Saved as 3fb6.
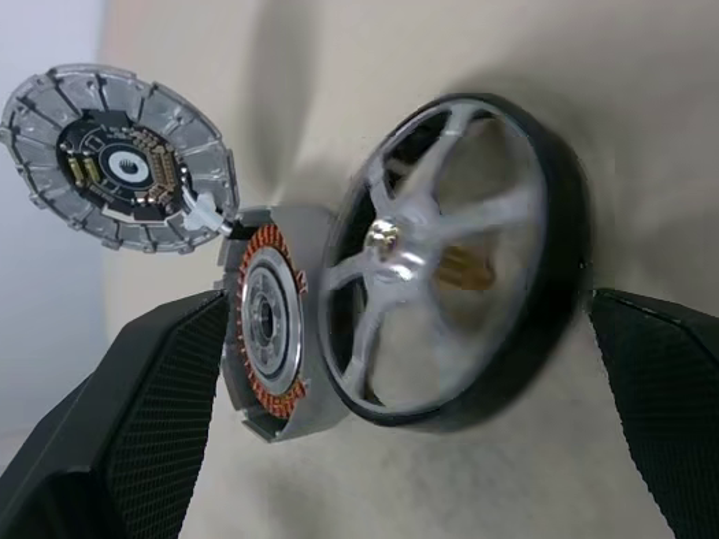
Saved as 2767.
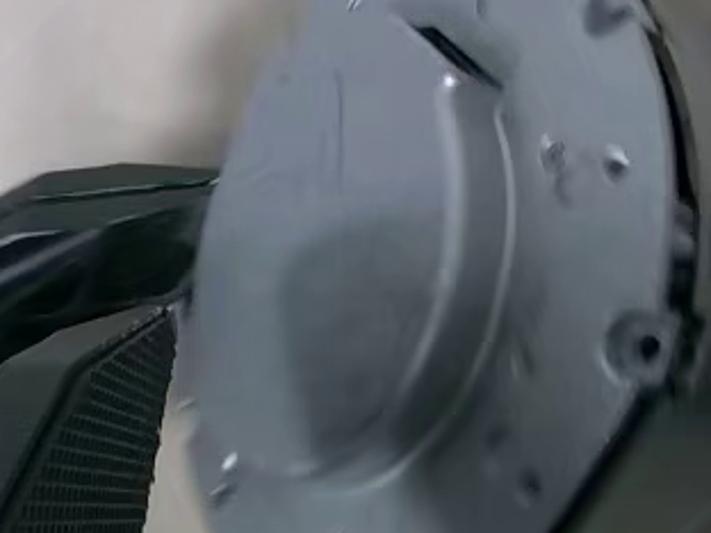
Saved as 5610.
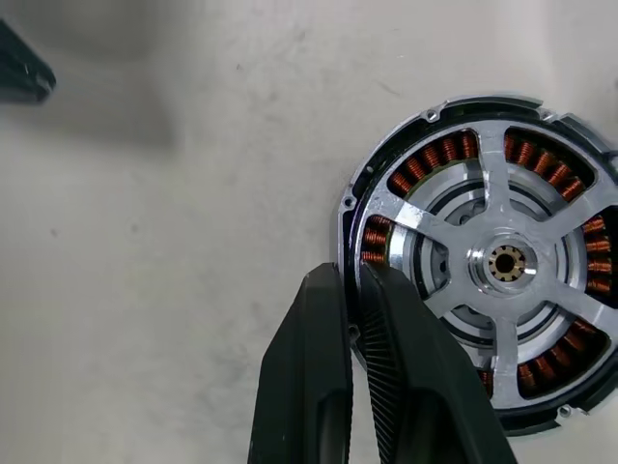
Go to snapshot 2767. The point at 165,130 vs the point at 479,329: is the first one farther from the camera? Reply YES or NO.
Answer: YES.
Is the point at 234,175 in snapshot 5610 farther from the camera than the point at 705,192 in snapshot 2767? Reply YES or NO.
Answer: YES.
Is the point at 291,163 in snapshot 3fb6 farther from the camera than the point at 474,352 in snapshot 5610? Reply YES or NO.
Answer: YES.
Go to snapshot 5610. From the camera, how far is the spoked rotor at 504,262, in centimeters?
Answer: 9.4
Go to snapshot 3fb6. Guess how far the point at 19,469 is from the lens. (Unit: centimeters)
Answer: 5.8
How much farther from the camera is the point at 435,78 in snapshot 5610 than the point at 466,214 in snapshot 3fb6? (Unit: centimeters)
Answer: 3.4
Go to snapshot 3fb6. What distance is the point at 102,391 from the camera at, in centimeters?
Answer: 6.4
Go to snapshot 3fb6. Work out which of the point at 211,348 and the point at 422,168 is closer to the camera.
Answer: point at 211,348
